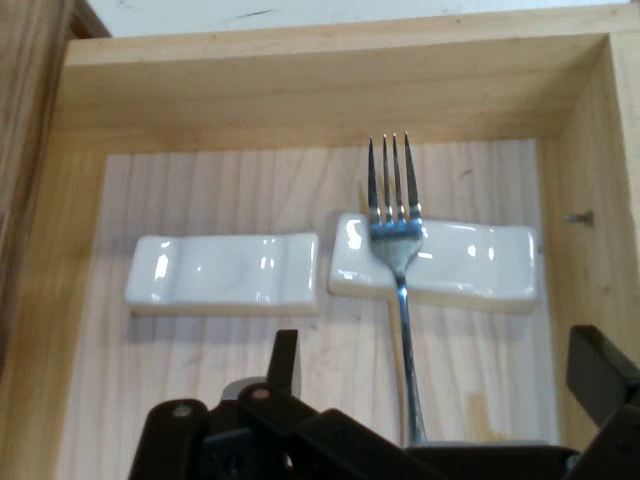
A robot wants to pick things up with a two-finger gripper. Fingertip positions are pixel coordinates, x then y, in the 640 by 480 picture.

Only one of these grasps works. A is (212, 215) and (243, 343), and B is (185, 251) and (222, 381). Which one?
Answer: A

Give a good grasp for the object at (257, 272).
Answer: [[223, 335], [231, 223]]

